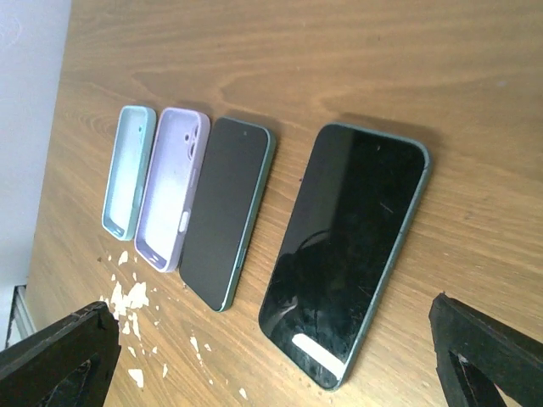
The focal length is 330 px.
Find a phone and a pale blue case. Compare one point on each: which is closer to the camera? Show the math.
Phone: pixel (366, 175), depth: about 17.9 cm
Pale blue case: pixel (134, 135), depth: about 38.6 cm
Comparison: 17.9 < 38.6
Answer: phone
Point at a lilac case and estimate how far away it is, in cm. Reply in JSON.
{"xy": [183, 129], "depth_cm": 31.5}
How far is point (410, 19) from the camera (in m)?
0.178
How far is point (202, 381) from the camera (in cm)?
27.6
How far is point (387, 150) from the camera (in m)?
0.171
